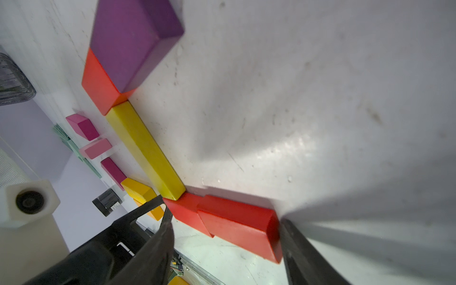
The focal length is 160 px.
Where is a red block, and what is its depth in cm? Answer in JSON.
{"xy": [244, 224], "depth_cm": 9.5}
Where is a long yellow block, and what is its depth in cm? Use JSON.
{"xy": [125, 122], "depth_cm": 12.6}
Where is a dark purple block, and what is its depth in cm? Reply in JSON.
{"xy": [138, 30], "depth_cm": 6.2}
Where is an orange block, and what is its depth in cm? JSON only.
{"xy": [98, 86], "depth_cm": 11.3}
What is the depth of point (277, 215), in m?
0.10
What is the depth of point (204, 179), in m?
0.13
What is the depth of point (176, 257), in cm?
44.3
